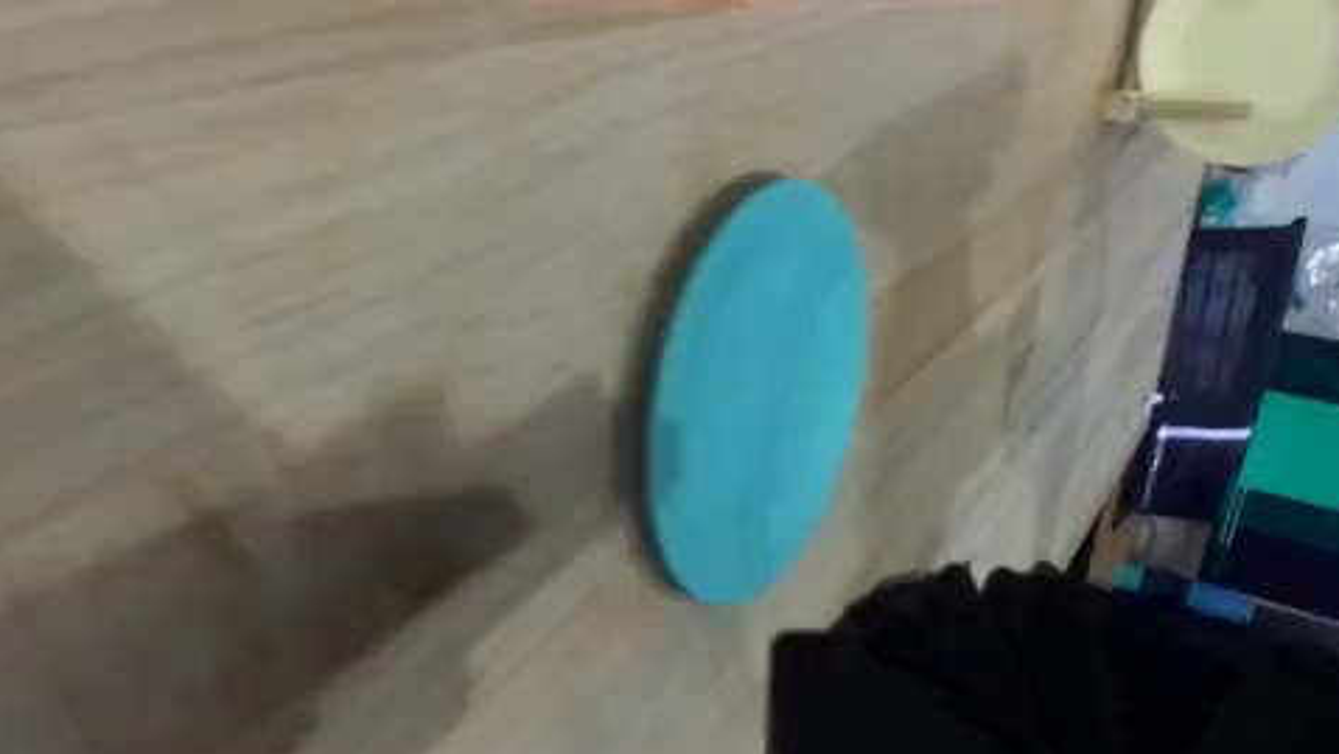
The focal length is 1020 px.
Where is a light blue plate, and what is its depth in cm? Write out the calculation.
Position in the image: (763, 351)
Opposite edges: (719, 601), (795, 181)
Size in pixels = √((795 − 719)² + (601 − 181)²) = 427 px
Actual size ≈ 11.3 cm
Depth = focal length × actual size ÷ size in pixels = 1020 × 11.3 ÷ 427 = 27.0 cm
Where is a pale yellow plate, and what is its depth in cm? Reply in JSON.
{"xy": [1278, 54], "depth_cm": 52.1}
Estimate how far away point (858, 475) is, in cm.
37.0
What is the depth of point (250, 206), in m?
0.141
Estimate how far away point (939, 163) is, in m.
0.363
